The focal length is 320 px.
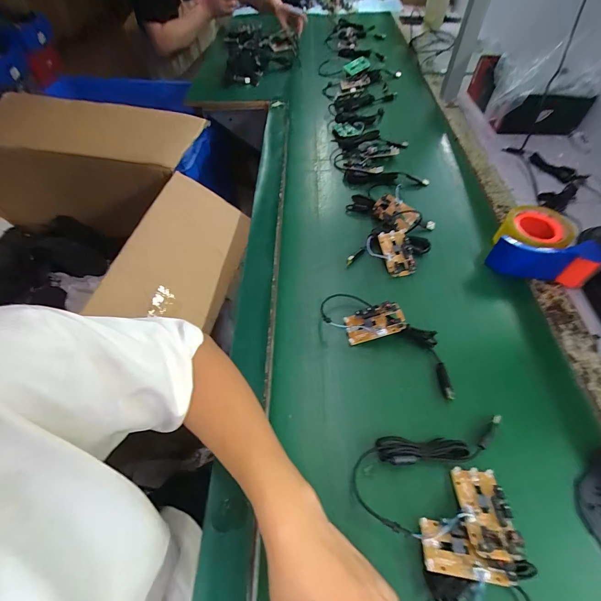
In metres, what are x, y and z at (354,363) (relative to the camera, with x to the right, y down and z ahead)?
(0.075, 0.088, 0.445)

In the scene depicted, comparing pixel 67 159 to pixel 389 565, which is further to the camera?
pixel 67 159

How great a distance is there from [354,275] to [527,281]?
11.03 inches

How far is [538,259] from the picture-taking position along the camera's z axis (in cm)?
49.1

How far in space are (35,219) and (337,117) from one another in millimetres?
832

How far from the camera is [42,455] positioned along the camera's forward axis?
0.20 meters

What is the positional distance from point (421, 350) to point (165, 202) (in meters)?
0.51

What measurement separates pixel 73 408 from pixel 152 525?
0.556 feet

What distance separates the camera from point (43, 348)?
8.02 inches

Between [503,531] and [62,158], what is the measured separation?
970 mm

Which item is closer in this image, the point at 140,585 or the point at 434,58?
the point at 140,585

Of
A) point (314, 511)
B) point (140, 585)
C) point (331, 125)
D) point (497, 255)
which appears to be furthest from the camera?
point (331, 125)

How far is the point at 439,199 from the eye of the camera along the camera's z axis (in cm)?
66.1

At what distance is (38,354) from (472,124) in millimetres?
1008

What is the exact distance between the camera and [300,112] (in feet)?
2.87

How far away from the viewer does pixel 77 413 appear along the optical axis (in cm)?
23.0

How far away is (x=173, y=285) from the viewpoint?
0.65 m

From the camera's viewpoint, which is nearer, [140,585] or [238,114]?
[140,585]

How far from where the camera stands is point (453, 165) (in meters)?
0.72

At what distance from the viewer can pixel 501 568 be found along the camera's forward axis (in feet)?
0.96

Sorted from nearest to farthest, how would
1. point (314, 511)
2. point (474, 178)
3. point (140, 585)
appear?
1. point (314, 511)
2. point (140, 585)
3. point (474, 178)

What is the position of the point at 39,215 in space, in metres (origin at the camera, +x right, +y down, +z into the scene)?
(-0.676, -0.219, 0.829)

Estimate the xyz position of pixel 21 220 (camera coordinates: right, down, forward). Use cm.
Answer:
(-73.1, -21.1, 83.8)
